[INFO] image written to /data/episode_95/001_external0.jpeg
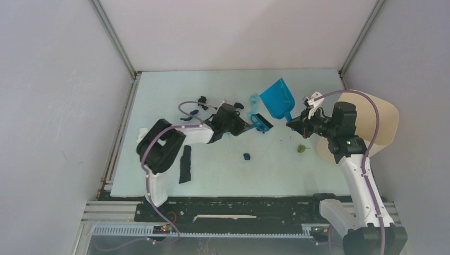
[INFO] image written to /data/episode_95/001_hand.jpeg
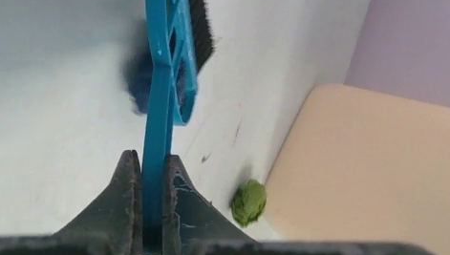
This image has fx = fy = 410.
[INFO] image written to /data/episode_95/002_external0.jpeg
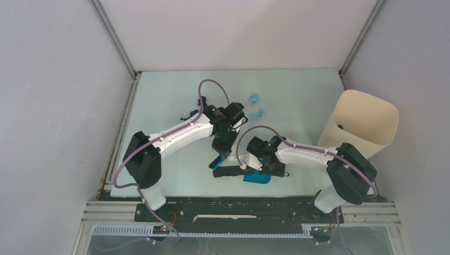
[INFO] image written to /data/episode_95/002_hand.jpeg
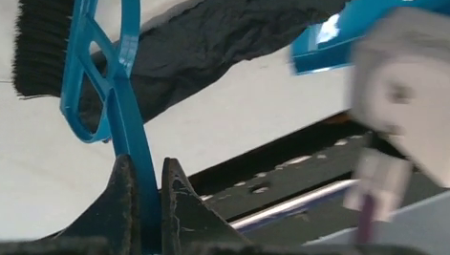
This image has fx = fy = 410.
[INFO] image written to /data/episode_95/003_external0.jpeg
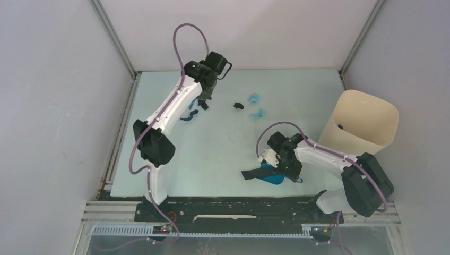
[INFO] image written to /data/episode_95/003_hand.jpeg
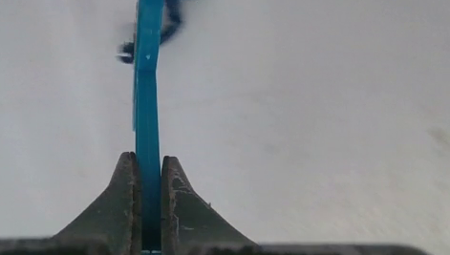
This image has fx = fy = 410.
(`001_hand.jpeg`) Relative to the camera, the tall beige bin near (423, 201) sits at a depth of 396 mm.
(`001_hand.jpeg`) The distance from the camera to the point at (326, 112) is 459 mm.
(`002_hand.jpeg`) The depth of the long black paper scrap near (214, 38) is 225 mm.
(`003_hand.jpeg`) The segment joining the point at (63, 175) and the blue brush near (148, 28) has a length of 329 mm.
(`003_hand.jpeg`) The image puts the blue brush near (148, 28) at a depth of 157 mm.
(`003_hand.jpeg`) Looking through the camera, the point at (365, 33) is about 317 mm away.
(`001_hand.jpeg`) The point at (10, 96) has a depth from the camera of 140 mm.
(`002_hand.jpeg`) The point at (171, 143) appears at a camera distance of 282 mm.
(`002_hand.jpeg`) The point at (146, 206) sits 96 mm from the camera.
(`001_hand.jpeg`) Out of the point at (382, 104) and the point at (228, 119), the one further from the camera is the point at (382, 104).
